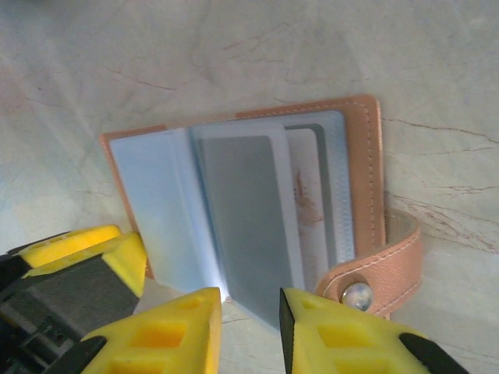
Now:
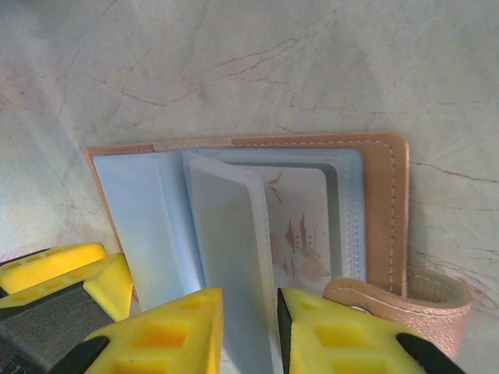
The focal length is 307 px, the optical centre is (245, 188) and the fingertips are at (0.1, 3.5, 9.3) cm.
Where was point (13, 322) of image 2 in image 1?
[44, 287]
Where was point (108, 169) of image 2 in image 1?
[124, 150]
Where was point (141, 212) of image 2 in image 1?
[157, 185]
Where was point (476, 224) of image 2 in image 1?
[438, 166]
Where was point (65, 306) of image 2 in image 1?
[87, 275]
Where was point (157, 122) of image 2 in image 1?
[168, 105]
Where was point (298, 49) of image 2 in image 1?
[289, 31]
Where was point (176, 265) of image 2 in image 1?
[190, 234]
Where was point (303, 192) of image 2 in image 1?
[298, 150]
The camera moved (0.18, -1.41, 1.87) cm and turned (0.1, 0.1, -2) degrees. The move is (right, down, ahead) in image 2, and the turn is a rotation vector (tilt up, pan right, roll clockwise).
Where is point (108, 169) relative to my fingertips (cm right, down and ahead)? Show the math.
Match in image 1: (124, 150)
Lens distortion: small
Without the rotation = (124, 150) rotated by (-0.1, -0.1, 2) degrees = (125, 146)
Shift in y = 146 - 169 = -23 px
Pixels from centre = 146 - 188 = -42 px
Depth = (focal length * move down - pixels from centre * move ahead) / shift = (307 * (-1.41) - (-42) * 1.87) / (-23) = (-432.87 - (-78.54)) / (-23) = -354.33 / (-23) = 15.4 cm
Right of the camera = (x - centre x) * depth / focal length = (108 - 245) * 15.4 / 307 = -6.9 cm
Down from the camera = (y - centre y) * depth / focal length = (169 - 188) * 15.4 / 307 = -1.0 cm
Offset = (right, down, depth) - fingertips = (-6.9, -1.0, 15.4) - (0.1, 3.5, 9.3) = (-7.0, -4.5, 6.1) cm
Between the fingers? no
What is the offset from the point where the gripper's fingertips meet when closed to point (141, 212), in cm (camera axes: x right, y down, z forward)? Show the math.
Match in image 1: (157, 185)
Lens distortion: small
Without the rotation = (157, 185) rotated by (-0.1, -0.1, 2) degrees = (157, 182)
Shift in y = 182 - 212 = -30 px
Pixels from centre = 182 - 188 = -6 px
Depth = (focal length * move down - pixels from centre * move ahead) / shift = (307 * (-1.41) - (-6) * 1.87) / (-30) = (-432.87 - (-11.22)) / (-30) = -421.65 / (-30) = 14.1 cm
Right of the camera = (x - centre x) * depth / focal length = (141 - 245) * 14.1 / 307 = -4.8 cm
Down from the camera = (y - centre y) * depth / focal length = (212 - 188) * 14.1 / 307 = 1.1 cm
Offset = (right, down, depth) - fingertips = (-4.8, 1.1, 14.1) - (0.1, 3.5, 9.3) = (-4.9, -2.4, 4.8) cm
Between the fingers? no
